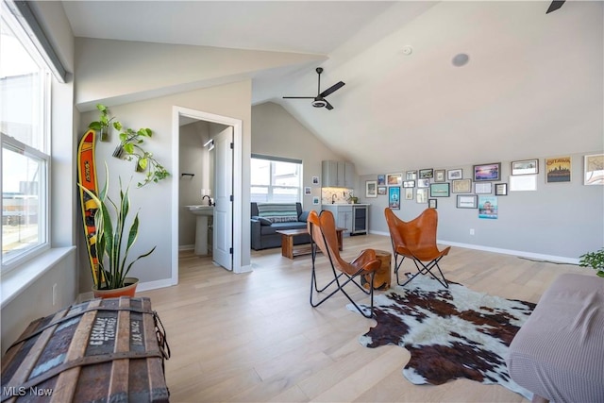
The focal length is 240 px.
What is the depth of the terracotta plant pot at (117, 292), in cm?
195.0
